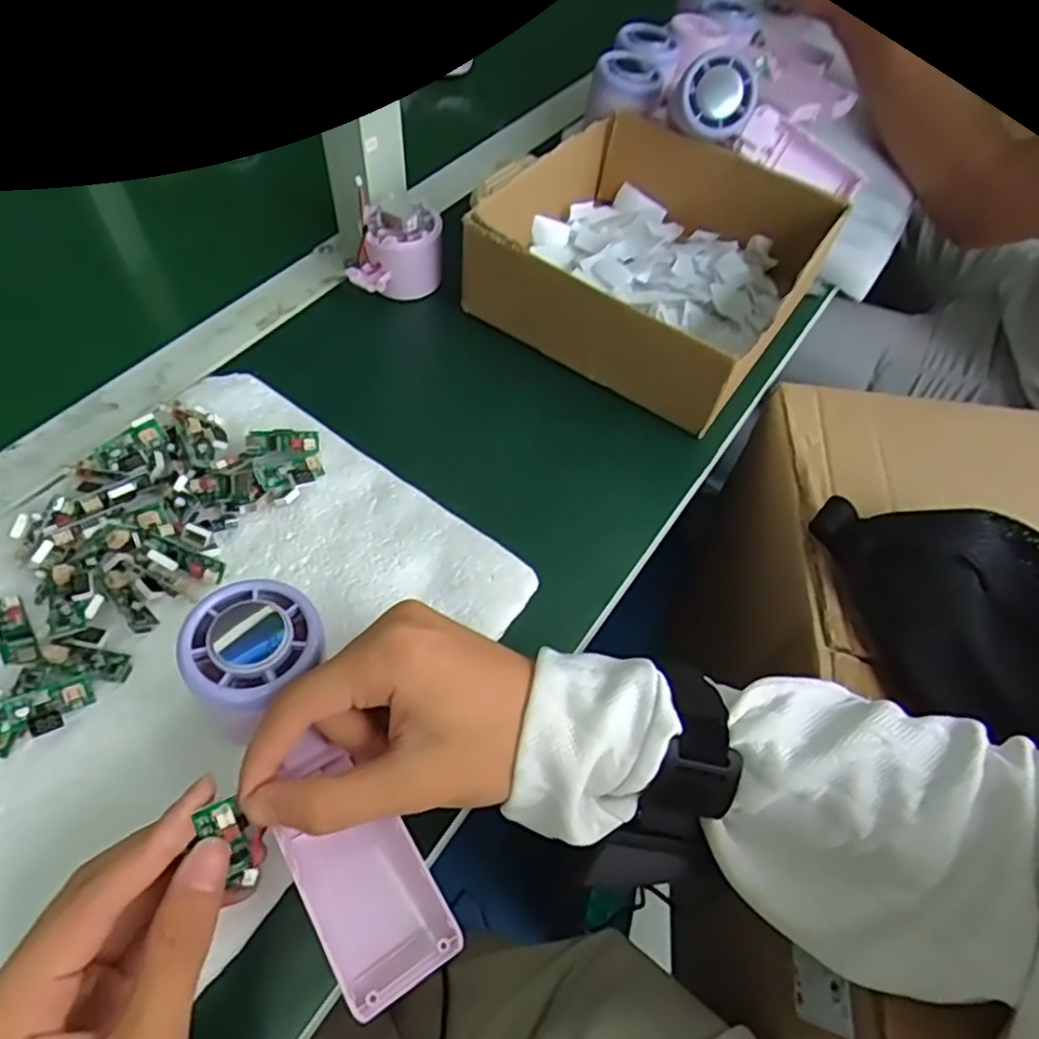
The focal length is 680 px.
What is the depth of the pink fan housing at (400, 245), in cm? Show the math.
Edge pixels: (399, 200), (399, 302)
Physical size ≈ 7.3 cm
Size in the image = 302 − 200 = 102 px
Depth = focal length × physical size / size in the image = 680 × 7.3 / 102 = 48.7 cm
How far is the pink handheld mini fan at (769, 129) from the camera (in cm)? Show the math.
Edge pixels: (670, 94), (862, 179)
Physical size ≈ 15.9 cm
Size in the image = √((862 − 670)² + (179 − 94)²) = 210 px
Depth = focal length × physical size / size in the image = 680 × 15.9 / 210 = 51.5 cm
